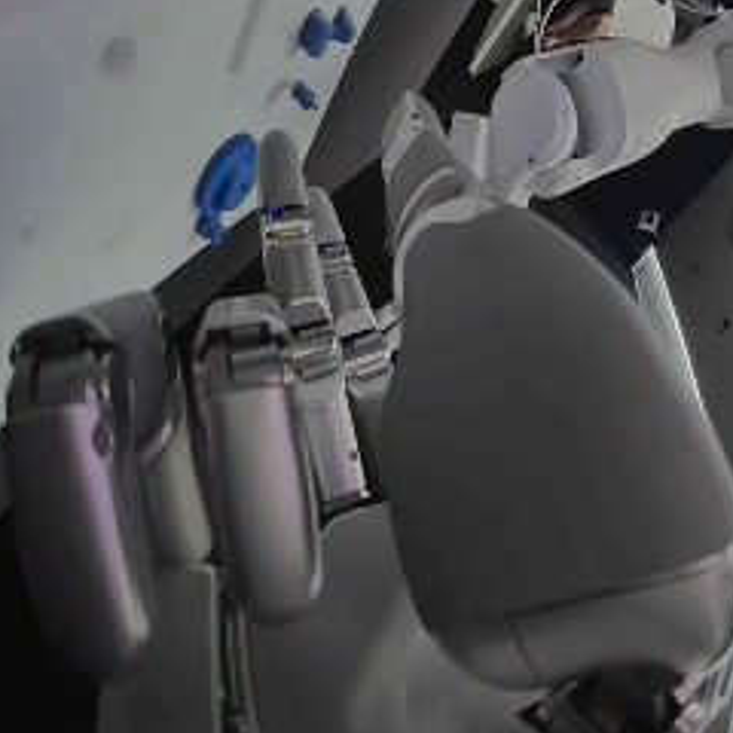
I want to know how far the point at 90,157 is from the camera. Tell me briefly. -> It's 161 millimetres away.
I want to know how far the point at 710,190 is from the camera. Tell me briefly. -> It's 2112 millimetres away.
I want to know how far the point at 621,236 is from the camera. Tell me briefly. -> It's 2720 millimetres away.
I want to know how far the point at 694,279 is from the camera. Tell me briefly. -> It's 2069 millimetres away.
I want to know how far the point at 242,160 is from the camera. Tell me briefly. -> It's 287 millimetres away.
